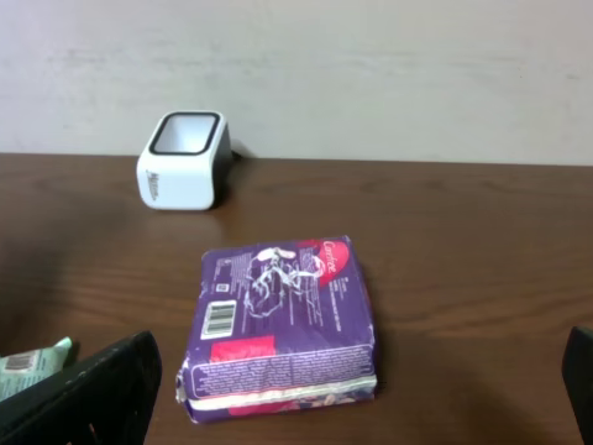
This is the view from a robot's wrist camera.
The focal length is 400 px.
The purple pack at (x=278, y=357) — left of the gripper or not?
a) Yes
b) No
a
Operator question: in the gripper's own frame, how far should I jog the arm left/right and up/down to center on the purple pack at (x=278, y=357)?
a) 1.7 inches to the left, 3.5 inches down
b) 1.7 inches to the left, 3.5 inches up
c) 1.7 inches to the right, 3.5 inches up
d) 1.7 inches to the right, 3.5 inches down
a
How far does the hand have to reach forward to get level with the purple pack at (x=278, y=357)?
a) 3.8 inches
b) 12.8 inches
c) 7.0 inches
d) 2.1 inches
a
